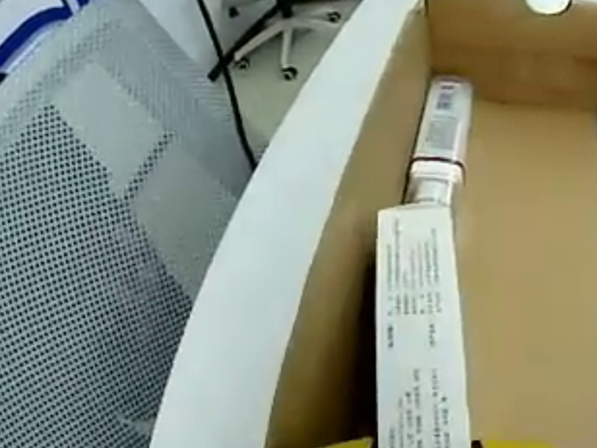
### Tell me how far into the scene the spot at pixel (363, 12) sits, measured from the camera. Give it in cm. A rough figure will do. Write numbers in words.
forty centimetres

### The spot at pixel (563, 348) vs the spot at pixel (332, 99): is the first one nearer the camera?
yes

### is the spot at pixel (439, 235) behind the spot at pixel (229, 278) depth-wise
no

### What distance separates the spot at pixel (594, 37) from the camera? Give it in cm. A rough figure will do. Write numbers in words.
eighteen centimetres

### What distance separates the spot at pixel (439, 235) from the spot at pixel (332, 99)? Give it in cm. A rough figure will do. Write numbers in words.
twenty centimetres

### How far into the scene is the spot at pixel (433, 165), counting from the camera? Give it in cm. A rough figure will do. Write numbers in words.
twenty centimetres

